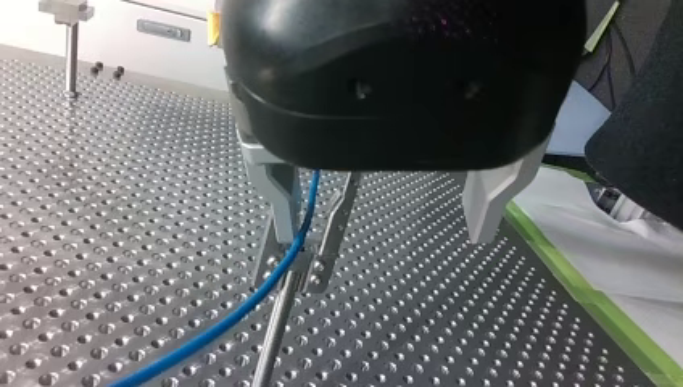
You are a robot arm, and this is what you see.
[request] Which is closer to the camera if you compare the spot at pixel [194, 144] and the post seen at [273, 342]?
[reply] The post seen at [273, 342].
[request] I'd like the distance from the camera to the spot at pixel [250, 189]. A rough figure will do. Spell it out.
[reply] Fifty-one centimetres.
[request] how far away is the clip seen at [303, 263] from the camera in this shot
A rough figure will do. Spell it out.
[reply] Twenty centimetres.
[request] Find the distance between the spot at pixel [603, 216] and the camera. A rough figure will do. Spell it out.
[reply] Eighty-two centimetres.
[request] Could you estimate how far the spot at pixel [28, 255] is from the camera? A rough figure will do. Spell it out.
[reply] Thirty-three centimetres.
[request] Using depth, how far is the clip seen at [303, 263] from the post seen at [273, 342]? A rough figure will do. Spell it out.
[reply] Four centimetres.
